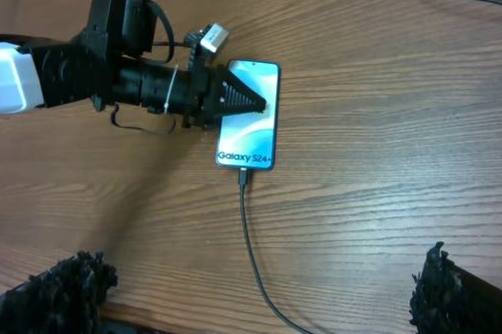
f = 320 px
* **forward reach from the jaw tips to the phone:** 0.331 m.
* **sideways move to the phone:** 0.028 m to the left.
